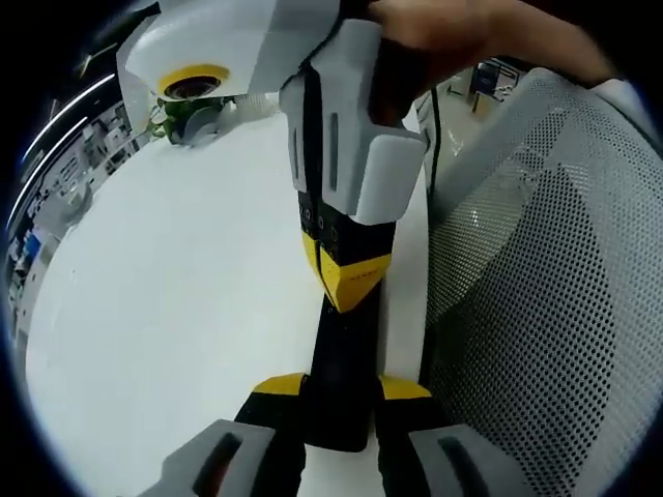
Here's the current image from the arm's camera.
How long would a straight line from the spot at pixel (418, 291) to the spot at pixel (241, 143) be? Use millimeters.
392
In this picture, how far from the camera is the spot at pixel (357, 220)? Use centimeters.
6.8
